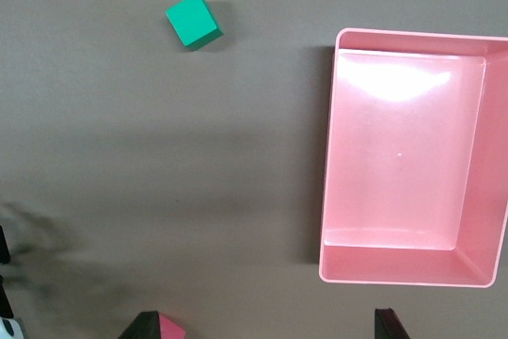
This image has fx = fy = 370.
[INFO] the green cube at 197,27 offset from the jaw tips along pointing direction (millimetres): 317
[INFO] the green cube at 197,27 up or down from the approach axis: up
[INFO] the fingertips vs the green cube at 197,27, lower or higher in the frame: lower
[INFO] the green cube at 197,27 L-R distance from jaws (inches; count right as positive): -4.1
